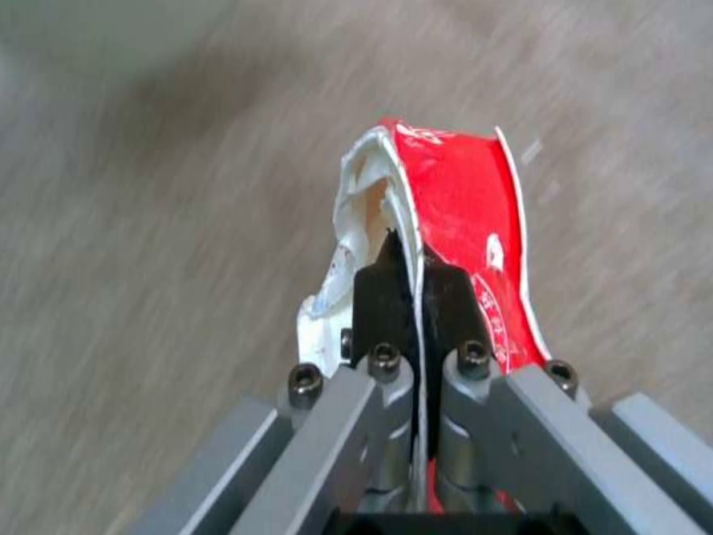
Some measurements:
extra camera distance the spot at pixel [697, 41] compared to the red-white crumpled wrapper located at [456, 211] - 24 centimeters.
the spot at pixel [570, 345] observed depth - 21 centimeters.
deeper object, the spot at pixel [235, 219] vs the spot at pixel [575, 135] - The spot at pixel [575, 135].
depth to the spot at pixel [631, 96] - 33 centimeters.
the spot at pixel [646, 82] depth estimate - 35 centimeters.
direct distance the red-white crumpled wrapper located at [456, 211]–the spot at pixel [235, 219] - 15 centimeters.
sensor-to-spot at pixel [518, 79] distance - 34 centimeters.
